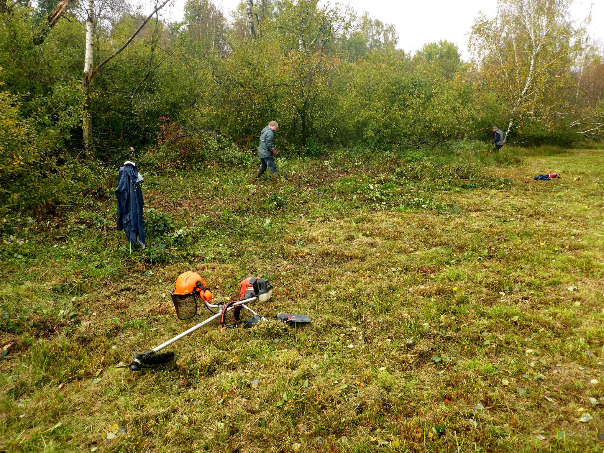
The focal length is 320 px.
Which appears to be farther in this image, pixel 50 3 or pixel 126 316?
pixel 50 3

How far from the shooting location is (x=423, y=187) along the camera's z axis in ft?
30.7

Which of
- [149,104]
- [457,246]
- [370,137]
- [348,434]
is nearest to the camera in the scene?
[348,434]

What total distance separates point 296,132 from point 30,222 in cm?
1101

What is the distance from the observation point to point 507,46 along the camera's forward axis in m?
16.4

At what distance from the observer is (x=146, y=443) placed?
2.25 m

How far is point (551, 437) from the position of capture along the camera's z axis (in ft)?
7.11

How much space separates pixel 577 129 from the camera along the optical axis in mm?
18219

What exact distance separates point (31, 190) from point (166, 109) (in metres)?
7.96

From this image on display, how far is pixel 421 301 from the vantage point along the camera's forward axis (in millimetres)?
3895

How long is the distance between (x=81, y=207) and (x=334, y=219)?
209 inches

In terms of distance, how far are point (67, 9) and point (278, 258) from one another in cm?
1262

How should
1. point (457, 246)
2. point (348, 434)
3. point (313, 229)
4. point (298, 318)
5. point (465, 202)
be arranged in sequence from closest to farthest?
point (348, 434) → point (298, 318) → point (457, 246) → point (313, 229) → point (465, 202)

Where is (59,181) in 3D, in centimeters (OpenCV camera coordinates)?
(-471, -88, 623)

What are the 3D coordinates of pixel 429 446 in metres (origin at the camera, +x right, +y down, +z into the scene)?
(0.87, 1.49, 2.17)

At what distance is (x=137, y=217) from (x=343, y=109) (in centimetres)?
1162

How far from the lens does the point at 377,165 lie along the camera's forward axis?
36.6 feet

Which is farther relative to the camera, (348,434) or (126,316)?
(126,316)

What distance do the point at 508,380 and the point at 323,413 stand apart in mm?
1575

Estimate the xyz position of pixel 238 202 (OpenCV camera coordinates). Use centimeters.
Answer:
(-157, -59, 788)

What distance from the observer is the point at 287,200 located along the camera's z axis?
327 inches

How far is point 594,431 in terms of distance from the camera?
2.16 m

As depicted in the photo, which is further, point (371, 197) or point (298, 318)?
point (371, 197)
